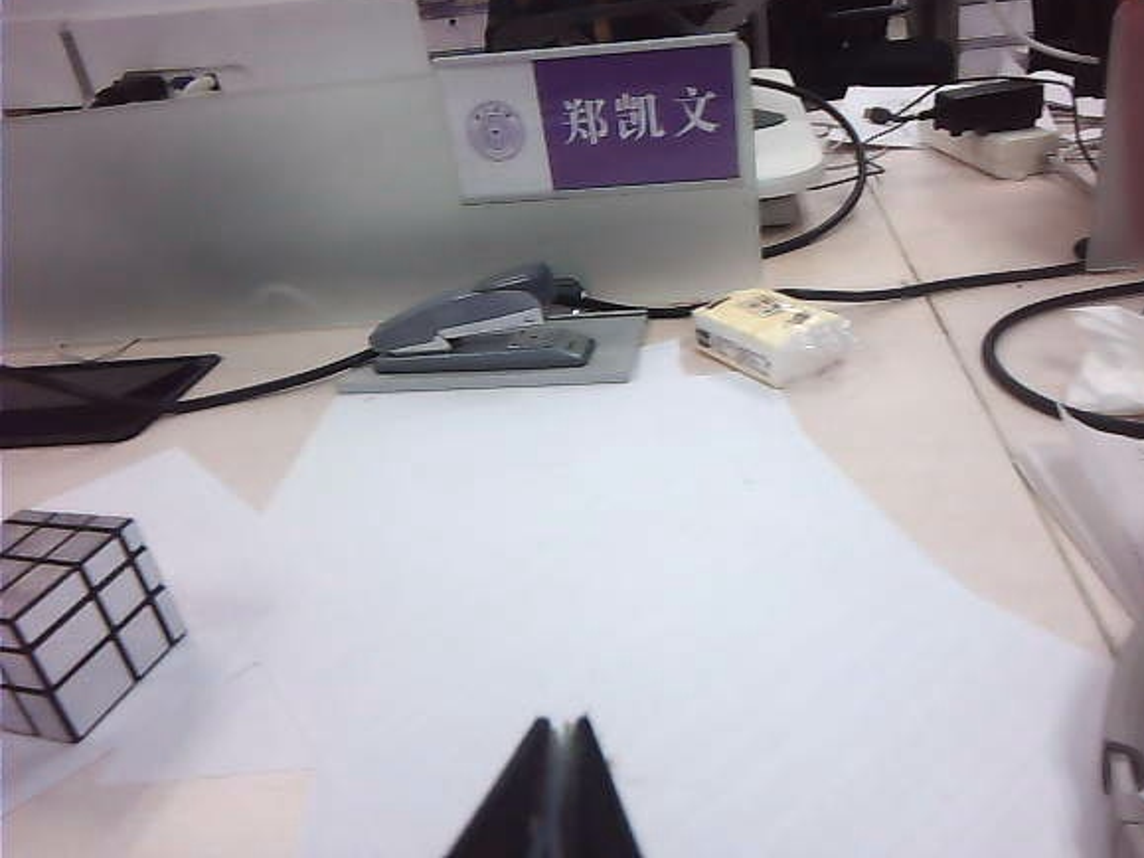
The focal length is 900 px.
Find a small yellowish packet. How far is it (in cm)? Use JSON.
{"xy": [771, 333], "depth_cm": 48.7}
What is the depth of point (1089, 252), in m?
0.576
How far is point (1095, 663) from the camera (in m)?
0.300
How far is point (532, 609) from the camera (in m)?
0.353
